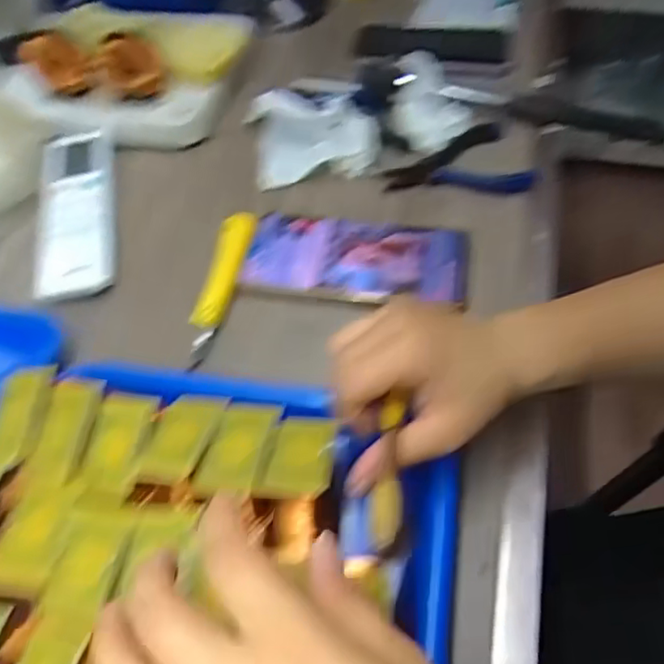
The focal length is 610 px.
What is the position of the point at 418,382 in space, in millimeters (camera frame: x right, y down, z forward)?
(41, 24, 292)

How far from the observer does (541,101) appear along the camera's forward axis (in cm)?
55.0

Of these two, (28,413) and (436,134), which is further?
(436,134)

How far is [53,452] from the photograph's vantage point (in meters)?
0.313

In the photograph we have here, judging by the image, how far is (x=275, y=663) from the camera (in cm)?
17.7

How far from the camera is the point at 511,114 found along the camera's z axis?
1.764ft

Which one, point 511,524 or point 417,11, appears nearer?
point 511,524

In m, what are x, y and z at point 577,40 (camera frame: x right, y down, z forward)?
(0.564, -0.668, 1.395)

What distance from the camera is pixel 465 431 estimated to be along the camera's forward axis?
30.0cm

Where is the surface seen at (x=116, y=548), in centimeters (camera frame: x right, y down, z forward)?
(-9.7, 9.7, 27.3)

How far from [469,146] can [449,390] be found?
31.0 cm

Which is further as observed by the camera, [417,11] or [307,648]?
[417,11]

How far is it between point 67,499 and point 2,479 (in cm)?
3.9

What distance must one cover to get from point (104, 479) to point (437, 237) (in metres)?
0.281

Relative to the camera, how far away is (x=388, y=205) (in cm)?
49.9

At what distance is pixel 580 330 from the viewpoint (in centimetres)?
34.1

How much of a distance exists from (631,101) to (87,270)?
4.712 feet

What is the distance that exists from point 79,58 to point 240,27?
0.198 metres

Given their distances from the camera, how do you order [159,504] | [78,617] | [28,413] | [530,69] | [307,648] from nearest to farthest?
1. [307,648]
2. [78,617]
3. [159,504]
4. [28,413]
5. [530,69]

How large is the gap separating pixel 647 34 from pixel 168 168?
1398mm

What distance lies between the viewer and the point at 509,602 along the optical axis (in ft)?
1.017

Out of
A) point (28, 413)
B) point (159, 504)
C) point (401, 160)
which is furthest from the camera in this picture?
point (401, 160)

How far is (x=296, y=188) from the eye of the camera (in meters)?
0.507
